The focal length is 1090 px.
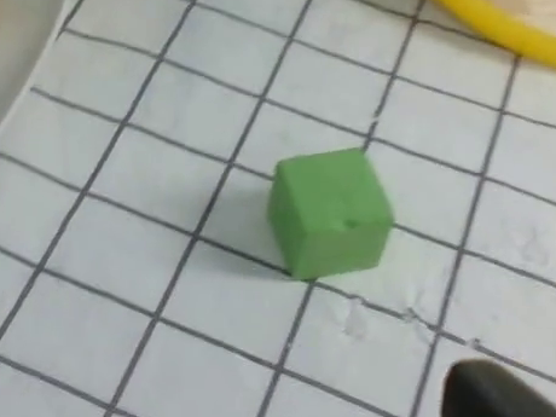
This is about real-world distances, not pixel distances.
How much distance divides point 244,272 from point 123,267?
0.045 meters

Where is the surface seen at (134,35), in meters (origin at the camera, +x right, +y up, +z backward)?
(-0.062, 0.076, -0.477)

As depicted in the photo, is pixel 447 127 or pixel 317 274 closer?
pixel 317 274

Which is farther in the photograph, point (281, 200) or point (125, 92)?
point (125, 92)

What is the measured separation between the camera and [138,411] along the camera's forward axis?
37.2cm

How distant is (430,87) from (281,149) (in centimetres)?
7.9

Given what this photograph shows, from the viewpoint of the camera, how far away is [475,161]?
0.465 m

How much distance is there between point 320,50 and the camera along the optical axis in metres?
0.489

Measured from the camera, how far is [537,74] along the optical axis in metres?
0.502

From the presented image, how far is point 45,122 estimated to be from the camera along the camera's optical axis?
43.8 cm

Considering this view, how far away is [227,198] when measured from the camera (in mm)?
431

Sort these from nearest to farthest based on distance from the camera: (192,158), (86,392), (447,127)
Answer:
(86,392)
(192,158)
(447,127)

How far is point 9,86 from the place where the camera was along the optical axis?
43.5cm

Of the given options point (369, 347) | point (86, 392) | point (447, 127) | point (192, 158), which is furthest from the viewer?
point (447, 127)

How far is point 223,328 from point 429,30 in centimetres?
18.8

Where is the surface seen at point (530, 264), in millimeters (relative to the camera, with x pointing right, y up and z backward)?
(94, -21, -438)

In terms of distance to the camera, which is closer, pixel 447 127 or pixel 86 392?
pixel 86 392

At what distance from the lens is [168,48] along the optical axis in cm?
47.5

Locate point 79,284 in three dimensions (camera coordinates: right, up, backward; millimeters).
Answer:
(-72, -28, -396)

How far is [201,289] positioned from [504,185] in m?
0.135

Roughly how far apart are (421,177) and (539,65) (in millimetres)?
91

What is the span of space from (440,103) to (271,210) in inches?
4.06

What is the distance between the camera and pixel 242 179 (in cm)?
43.8
